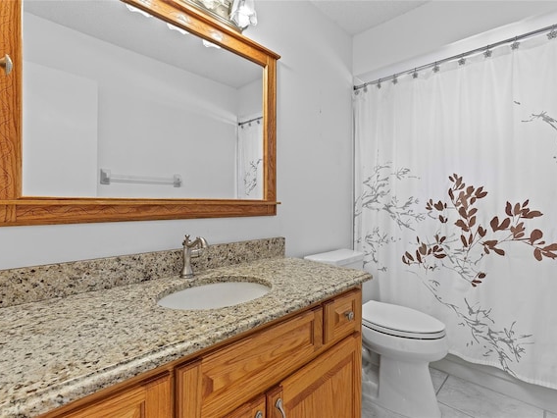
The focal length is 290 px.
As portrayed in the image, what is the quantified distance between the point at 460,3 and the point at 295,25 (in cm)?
102

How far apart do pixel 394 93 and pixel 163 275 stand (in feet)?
6.17

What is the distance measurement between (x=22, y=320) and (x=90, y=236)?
0.33 metres

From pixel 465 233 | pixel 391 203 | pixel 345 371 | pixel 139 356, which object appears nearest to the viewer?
pixel 139 356

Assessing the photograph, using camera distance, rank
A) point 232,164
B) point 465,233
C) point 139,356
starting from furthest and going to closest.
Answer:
1. point 465,233
2. point 232,164
3. point 139,356

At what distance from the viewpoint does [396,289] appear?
2.03m

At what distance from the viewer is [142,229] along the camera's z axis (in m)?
1.16

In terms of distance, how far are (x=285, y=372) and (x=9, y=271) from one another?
0.87 meters

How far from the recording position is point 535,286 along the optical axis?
1528mm

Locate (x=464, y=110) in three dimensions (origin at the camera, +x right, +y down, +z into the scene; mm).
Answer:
(1124, -596, 1762)

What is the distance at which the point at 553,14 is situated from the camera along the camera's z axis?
1501 mm

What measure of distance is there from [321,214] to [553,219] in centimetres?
122

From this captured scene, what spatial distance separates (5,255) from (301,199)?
1354mm

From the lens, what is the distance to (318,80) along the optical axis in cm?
195

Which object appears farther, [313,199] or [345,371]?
[313,199]

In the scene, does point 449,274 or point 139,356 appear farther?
point 449,274

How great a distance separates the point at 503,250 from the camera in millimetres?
1627

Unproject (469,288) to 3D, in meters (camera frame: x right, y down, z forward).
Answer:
(1.14, 0.48, 1.74)

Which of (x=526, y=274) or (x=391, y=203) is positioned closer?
(x=526, y=274)

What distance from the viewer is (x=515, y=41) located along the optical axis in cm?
160

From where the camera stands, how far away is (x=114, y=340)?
25.1 inches

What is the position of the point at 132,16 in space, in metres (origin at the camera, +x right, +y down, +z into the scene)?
(-0.56, -0.74, 1.15)

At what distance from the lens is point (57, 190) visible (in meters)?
0.97
